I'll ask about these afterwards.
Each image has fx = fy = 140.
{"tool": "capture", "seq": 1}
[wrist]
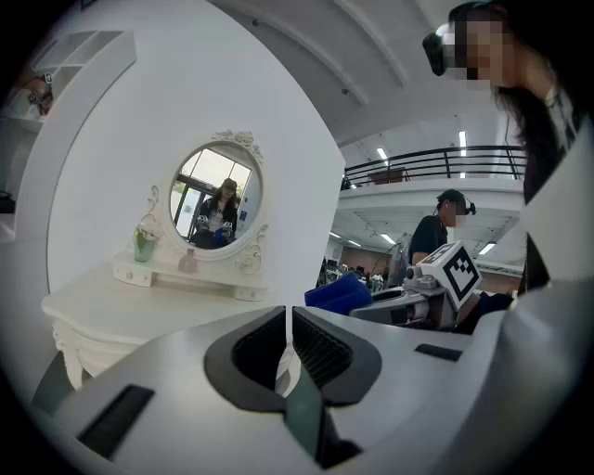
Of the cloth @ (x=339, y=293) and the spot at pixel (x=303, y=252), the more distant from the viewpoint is the spot at pixel (x=303, y=252).
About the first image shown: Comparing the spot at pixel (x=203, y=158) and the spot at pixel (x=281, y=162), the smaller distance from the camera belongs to the spot at pixel (x=203, y=158).
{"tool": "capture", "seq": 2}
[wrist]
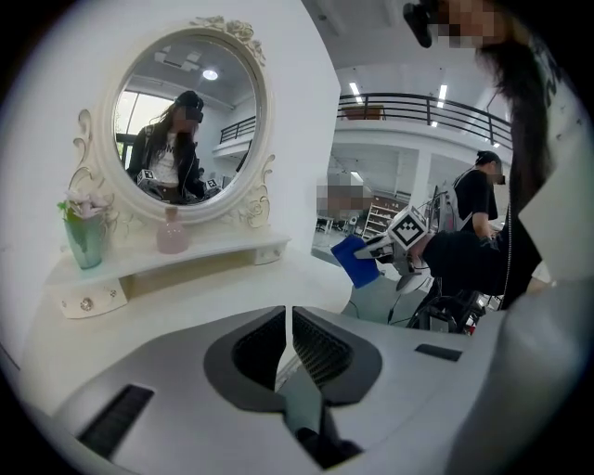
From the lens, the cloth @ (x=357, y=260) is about 372 millimeters away.
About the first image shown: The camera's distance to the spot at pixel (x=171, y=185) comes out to 481 millimeters.
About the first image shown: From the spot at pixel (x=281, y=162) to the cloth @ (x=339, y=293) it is 833 millimeters.
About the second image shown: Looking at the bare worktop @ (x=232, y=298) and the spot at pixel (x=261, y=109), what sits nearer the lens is the bare worktop @ (x=232, y=298).
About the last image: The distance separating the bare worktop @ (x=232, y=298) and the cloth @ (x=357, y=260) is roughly 346 millimeters.
